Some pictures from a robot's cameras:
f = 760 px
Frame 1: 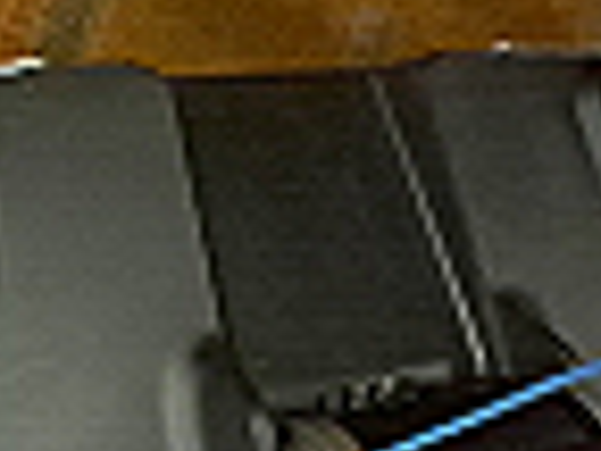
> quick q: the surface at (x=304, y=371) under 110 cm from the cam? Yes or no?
Yes.
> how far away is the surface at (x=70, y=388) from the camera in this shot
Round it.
40 cm.
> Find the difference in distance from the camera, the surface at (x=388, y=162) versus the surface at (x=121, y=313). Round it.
16 cm.
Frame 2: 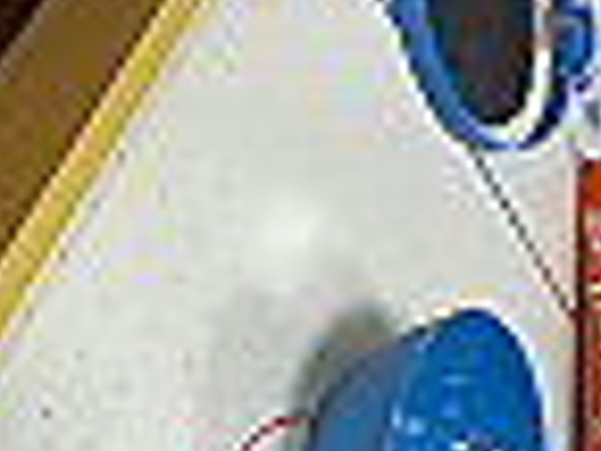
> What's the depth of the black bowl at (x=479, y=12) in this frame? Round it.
53 cm.
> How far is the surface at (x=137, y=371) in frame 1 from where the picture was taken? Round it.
41 cm.
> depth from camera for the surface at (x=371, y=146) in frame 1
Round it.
58 cm.
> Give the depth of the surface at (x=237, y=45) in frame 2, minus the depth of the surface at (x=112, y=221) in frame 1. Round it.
-8 cm.
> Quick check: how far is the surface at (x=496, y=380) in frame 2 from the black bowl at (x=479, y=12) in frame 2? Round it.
26 cm.
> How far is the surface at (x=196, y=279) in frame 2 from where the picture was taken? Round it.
32 cm.
